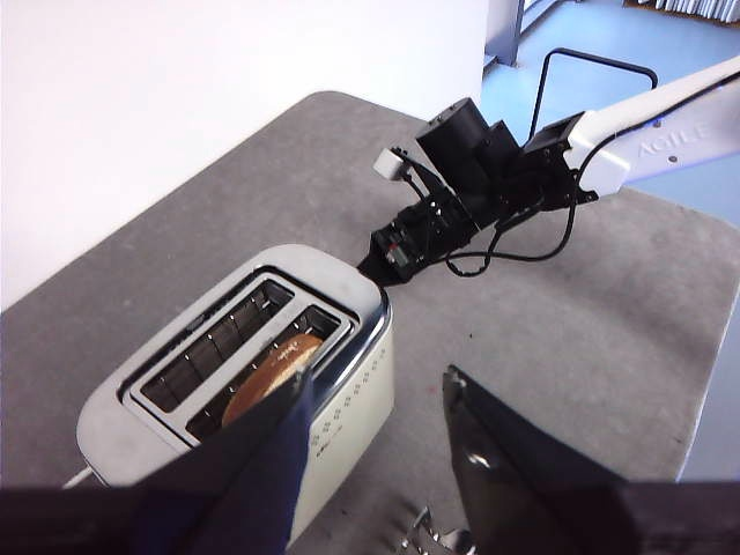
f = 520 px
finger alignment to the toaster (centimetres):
left: 17.4, then down: 17.1
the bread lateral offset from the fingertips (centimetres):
left: 6.8
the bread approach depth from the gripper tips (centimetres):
26.1
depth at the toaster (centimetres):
42.1
